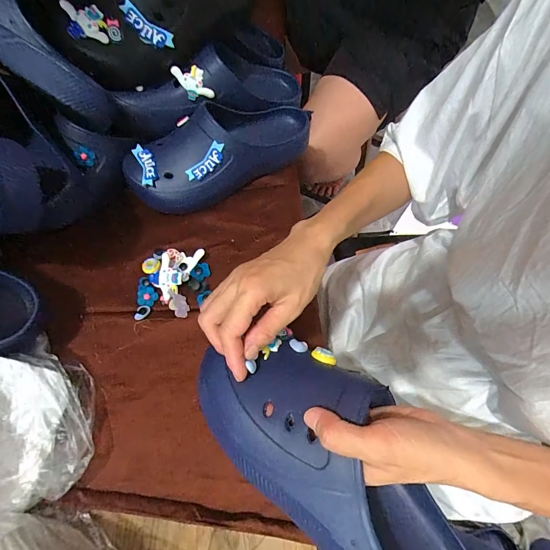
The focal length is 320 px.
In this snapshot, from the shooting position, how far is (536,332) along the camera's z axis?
0.795ft

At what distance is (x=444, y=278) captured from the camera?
1.288ft

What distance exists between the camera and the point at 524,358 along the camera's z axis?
0.253 m

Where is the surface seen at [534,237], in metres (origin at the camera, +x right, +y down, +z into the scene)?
(0.186, -0.027, 0.232)

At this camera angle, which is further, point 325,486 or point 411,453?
point 325,486

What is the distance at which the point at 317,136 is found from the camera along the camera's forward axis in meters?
0.608

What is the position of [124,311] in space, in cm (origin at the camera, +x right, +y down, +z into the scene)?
(-19.4, 4.7, 41.9)

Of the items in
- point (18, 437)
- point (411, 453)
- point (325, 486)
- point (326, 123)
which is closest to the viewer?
point (411, 453)

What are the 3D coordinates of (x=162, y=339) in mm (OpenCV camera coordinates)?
(-138, 79, 397)

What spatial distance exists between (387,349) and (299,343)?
0.178m

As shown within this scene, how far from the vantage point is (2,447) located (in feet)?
1.040

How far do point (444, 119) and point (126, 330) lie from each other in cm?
42.6

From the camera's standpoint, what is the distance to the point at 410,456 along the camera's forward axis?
0.203 m

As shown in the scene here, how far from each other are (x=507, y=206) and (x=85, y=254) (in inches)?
19.27

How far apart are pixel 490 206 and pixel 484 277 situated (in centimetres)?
6.5

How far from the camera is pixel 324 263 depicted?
29.2cm

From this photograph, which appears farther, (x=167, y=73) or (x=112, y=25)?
(x=167, y=73)

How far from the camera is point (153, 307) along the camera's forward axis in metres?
0.414

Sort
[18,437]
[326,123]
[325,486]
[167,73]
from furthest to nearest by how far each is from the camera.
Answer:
[326,123] → [167,73] → [18,437] → [325,486]

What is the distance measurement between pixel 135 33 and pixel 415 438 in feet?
1.692

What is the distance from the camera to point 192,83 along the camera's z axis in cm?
44.7

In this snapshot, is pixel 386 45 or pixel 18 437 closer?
pixel 18 437

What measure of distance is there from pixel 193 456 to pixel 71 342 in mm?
205
